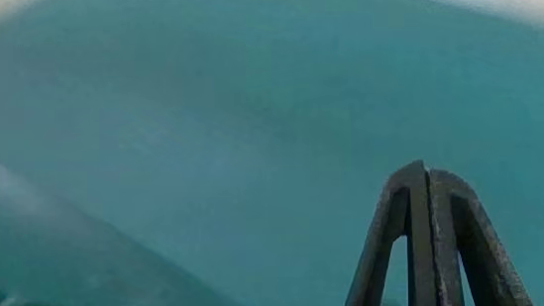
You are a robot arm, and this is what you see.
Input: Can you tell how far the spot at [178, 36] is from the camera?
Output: 37.9 cm
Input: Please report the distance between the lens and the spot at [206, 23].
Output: 38.6 cm
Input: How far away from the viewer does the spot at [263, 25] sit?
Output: 37.4 cm
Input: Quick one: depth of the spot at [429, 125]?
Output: 28.6 cm
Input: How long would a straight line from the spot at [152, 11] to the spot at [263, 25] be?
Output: 7.4 cm
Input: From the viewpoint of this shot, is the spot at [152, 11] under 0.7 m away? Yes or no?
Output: yes
